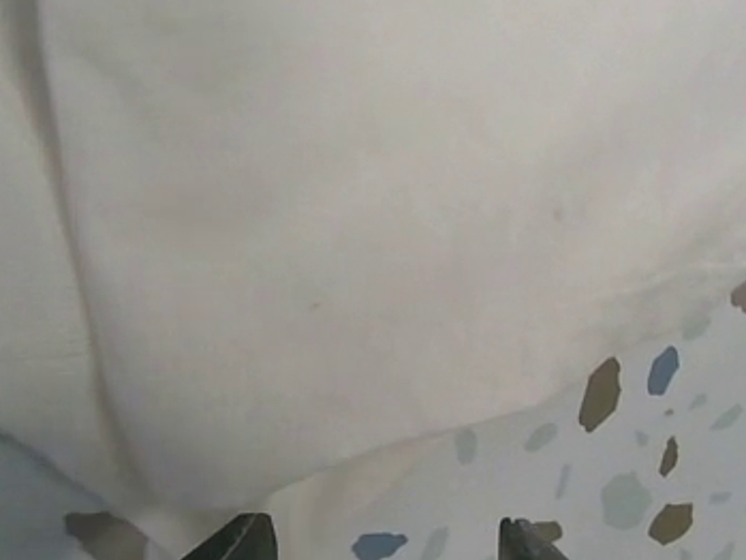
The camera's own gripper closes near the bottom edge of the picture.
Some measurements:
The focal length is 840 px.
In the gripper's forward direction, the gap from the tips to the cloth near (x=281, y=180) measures 69 millimeters.
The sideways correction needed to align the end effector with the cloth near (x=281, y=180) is 23 millimeters to the left.
